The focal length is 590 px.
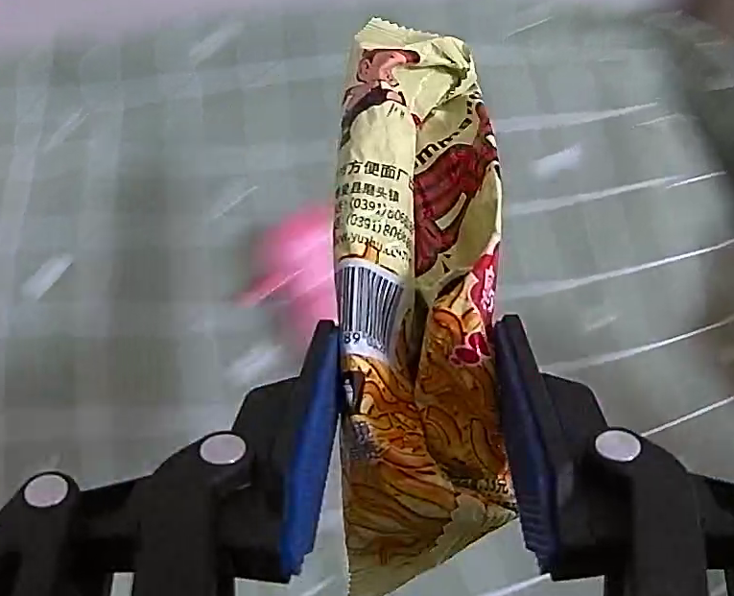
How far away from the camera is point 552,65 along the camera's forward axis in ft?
1.08

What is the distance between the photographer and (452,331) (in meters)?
0.11

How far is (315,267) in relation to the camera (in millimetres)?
257

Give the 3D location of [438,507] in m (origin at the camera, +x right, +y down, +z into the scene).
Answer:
(0.013, 0.040, 0.106)

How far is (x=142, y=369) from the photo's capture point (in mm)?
236

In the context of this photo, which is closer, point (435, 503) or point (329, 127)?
point (435, 503)

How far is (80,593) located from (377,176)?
92 millimetres

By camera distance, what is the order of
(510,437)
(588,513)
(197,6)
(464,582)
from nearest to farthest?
1. (588,513)
2. (510,437)
3. (464,582)
4. (197,6)

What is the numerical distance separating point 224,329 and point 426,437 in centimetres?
16.4

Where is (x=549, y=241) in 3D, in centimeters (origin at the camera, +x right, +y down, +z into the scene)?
(10.4, -3.1, 32.5)

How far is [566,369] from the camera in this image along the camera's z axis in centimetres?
29.1

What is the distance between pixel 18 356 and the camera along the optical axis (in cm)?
22.0

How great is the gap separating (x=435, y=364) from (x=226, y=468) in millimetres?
49

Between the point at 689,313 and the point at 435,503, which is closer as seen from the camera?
the point at 435,503

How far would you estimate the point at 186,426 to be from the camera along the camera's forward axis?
229 mm

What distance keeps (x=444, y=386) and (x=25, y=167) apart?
0.27 m

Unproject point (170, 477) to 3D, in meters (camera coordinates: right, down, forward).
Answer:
(-0.027, 0.025, 0.075)

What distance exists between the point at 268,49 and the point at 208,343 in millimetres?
169

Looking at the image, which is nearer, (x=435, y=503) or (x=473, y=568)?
(x=435, y=503)

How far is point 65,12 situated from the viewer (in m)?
0.28

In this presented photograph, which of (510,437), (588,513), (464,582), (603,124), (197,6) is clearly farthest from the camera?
(603,124)

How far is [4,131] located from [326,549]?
10.63 inches

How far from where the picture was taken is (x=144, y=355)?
0.24 meters
